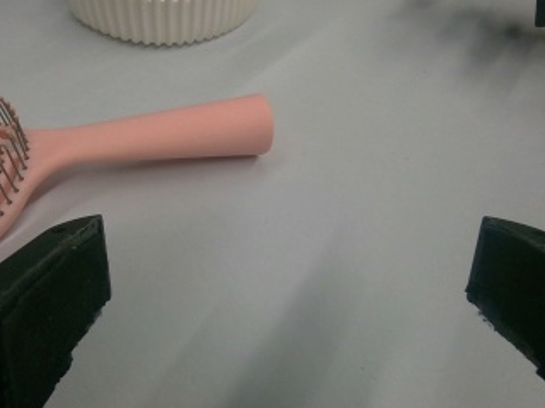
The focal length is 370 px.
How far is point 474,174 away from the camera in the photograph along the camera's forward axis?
219 mm

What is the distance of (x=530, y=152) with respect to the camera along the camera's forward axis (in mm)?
242

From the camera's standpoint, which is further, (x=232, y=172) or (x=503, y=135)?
(x=503, y=135)

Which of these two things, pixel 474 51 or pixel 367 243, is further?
pixel 474 51

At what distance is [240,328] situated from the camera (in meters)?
0.139

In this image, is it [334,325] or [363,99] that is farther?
[363,99]

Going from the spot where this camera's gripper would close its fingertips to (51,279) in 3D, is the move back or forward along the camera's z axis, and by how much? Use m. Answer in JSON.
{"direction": "back", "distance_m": 0.050}

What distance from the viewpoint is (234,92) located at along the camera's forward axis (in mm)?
225

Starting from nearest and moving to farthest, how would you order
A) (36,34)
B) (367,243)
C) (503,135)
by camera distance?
(367,243), (36,34), (503,135)

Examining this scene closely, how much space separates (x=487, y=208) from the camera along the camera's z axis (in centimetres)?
20.4

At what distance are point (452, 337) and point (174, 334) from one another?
0.111m

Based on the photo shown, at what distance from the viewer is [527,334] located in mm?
76

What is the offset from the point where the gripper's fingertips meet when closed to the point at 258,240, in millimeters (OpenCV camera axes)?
(-12, 10, 52)

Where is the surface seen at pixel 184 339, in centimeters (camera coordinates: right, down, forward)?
(-3.2, 4.9, 13.3)

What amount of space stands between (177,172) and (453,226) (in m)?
0.141

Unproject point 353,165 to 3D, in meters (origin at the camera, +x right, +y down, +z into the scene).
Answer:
(0.044, -0.021, 0.204)

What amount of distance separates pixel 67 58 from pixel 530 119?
1.019 ft

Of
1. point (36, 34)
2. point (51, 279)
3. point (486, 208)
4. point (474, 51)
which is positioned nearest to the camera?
point (51, 279)

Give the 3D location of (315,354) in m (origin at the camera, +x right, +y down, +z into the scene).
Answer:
(0.016, 0.056, 0.139)

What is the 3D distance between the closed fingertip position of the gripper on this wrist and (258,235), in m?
0.055

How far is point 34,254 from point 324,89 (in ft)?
0.696

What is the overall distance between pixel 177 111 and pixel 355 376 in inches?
5.26

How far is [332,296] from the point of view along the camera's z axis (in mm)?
155

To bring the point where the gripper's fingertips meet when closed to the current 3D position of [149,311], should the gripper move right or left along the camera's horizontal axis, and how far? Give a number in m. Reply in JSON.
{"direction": "left", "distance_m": 0.051}

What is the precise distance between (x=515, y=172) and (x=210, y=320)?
20.0 cm

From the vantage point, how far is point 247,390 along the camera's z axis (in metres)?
0.127

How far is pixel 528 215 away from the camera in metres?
0.206
